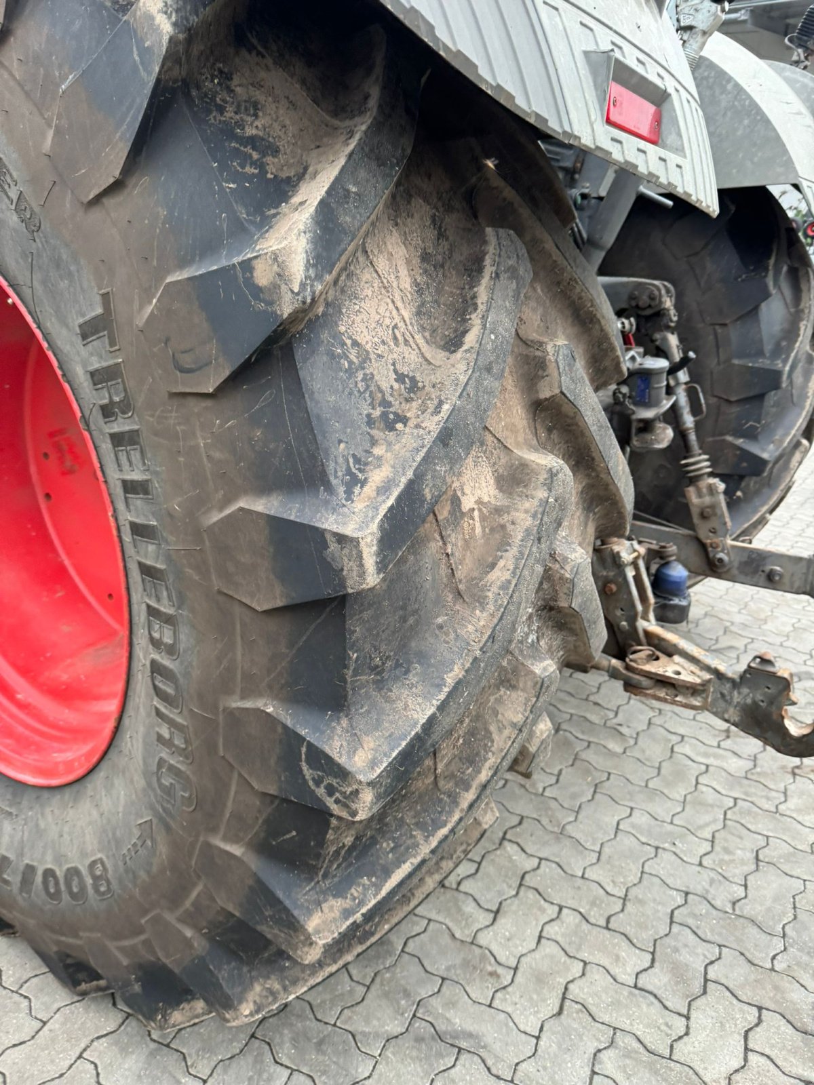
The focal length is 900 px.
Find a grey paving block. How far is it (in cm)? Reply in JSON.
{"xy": [627, 1009], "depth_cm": 119.5}
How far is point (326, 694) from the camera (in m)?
0.765
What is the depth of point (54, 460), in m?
1.273
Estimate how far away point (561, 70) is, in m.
0.726
